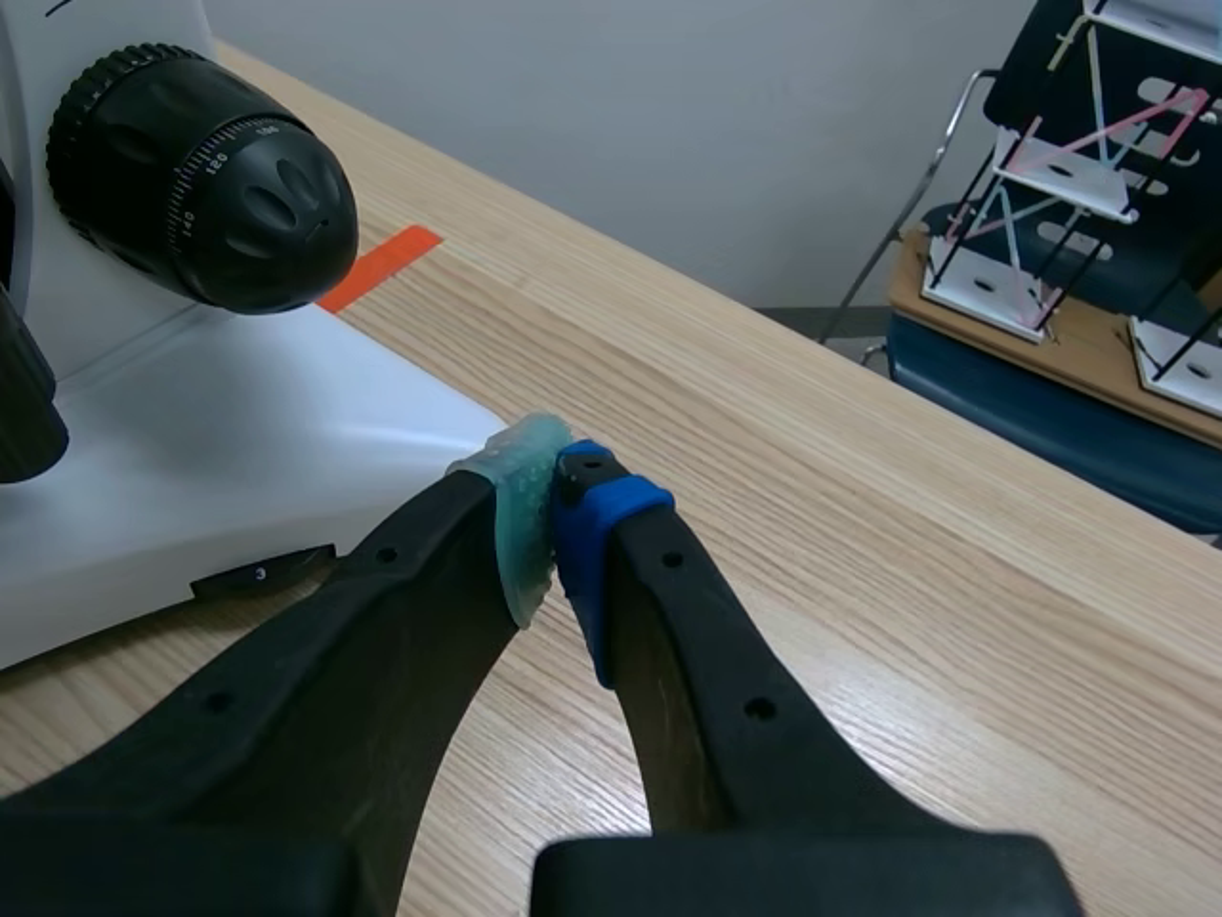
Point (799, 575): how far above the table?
Its height is 0 in.
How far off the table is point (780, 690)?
It's 7 in up.
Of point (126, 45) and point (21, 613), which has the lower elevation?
It's point (21, 613).
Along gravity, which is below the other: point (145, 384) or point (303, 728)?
It's point (145, 384).
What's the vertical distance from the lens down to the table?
It's 10 in up.
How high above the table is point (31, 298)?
It's 4 in up.
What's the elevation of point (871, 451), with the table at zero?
Its height is 0 in.
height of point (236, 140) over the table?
Its height is 6 in.
